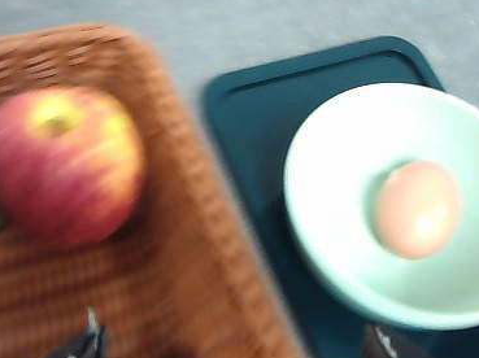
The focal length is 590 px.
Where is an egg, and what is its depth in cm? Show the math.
Position in the image: (419, 200)
Endpoints: (418, 161), (418, 257)
Span in the image = 257 - 161 = 96 px
Actual span ≈ 5.8 cm
Distance from the camera = focal length × actual span / span in the image = 590 × 5.8 / 96 = 35.6 cm
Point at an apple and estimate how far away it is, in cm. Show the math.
Position in the image: (61, 148)
Endpoints: (54, 87), (71, 244)
Span in the image = √((71 - 54)² + (244 - 87)²) = 158 px
Actual span ≈ 7.5 cm
Distance from the camera = focal length × actual span / span in the image = 590 × 7.5 / 158 = 28.0 cm
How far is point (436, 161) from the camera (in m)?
0.35
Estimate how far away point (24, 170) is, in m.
0.25
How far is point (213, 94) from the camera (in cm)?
37.7
